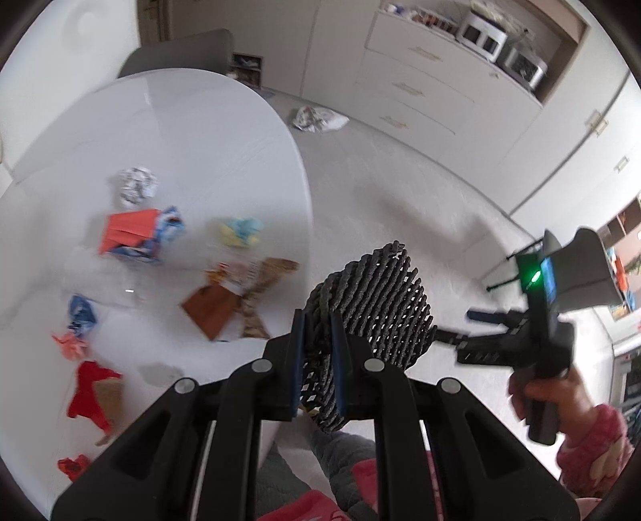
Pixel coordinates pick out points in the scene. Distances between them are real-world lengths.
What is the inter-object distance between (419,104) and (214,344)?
176.8 centimetres

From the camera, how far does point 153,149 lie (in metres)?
0.33

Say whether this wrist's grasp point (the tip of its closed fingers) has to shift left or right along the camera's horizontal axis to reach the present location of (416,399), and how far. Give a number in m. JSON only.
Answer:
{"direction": "right", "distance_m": 0.034}

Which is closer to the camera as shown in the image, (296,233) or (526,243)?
(296,233)

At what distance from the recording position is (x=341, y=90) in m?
1.49

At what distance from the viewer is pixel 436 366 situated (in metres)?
1.01

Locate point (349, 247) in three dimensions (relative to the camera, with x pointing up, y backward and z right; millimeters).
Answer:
(67, -1187, 162)

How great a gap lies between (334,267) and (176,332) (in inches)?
36.63

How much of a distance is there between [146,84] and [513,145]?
1.97 m

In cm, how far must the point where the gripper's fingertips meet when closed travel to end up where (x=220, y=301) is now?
11.9

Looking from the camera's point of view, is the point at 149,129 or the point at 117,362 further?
the point at 149,129

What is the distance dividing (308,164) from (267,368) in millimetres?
1436

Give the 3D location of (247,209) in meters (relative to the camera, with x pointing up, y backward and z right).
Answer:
(0.067, -0.306, -0.088)

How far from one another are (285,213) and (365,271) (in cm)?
19.0

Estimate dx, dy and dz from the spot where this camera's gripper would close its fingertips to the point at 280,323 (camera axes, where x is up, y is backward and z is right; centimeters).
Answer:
(-3.0, -12.4, -3.7)

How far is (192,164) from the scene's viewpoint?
12.79 inches

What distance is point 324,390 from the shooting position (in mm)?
113

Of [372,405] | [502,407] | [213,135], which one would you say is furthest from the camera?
[502,407]

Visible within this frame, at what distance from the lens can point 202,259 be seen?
267mm

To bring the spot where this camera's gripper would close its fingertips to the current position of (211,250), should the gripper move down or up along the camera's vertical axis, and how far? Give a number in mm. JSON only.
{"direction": "up", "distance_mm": 48}

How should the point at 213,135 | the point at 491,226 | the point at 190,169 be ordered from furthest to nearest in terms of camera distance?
the point at 491,226 > the point at 213,135 > the point at 190,169

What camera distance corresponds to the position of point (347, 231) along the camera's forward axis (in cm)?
122.5

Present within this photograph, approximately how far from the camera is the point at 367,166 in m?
1.47

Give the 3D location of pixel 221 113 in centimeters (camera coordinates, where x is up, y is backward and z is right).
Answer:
(28.6, -39.1, -18.4)

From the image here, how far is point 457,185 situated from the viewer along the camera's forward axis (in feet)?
5.24

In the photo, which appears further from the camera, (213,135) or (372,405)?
(213,135)

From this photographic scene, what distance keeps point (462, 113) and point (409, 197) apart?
73.3cm
